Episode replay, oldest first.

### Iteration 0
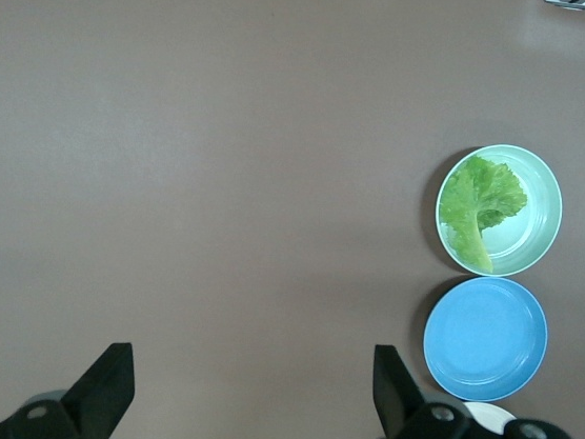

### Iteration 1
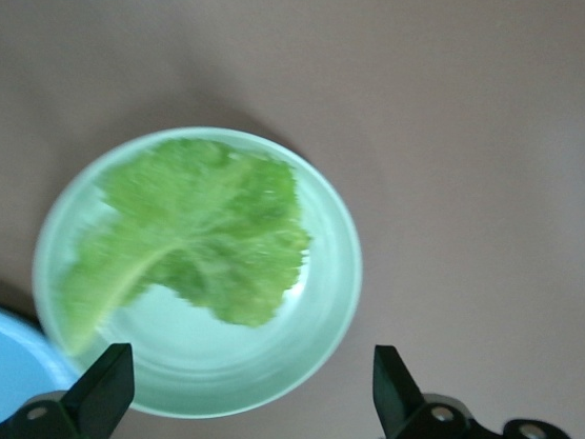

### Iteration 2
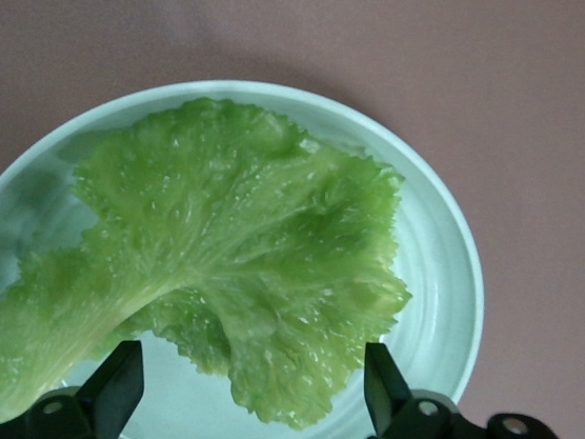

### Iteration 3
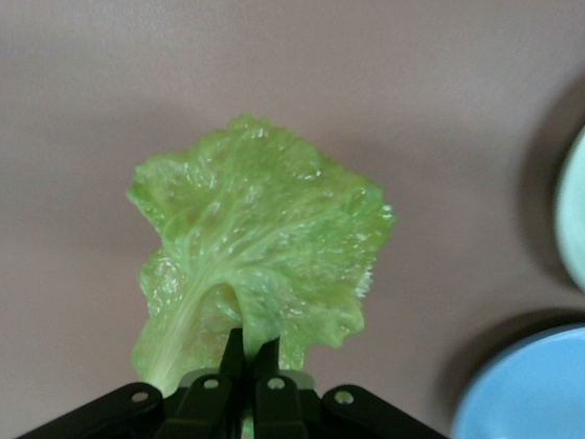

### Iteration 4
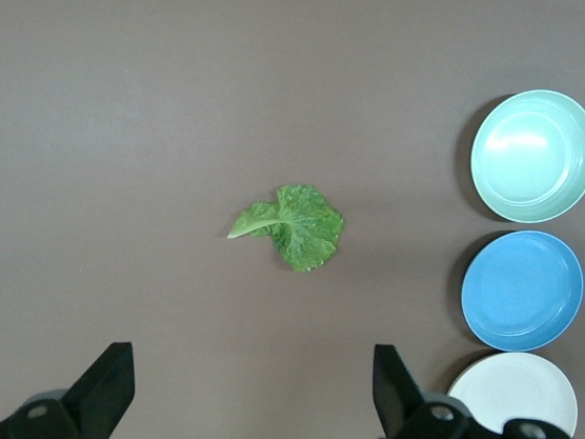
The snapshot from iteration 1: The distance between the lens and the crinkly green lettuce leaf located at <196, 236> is 0.25 m.
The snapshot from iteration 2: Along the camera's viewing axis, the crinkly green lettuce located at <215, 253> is 0.15 m out.
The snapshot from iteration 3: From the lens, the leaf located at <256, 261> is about 0.15 m away.
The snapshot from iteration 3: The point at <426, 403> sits 0.37 m from the camera.
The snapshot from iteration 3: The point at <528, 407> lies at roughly 0.36 m from the camera.
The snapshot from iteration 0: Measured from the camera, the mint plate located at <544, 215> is 0.64 m away.
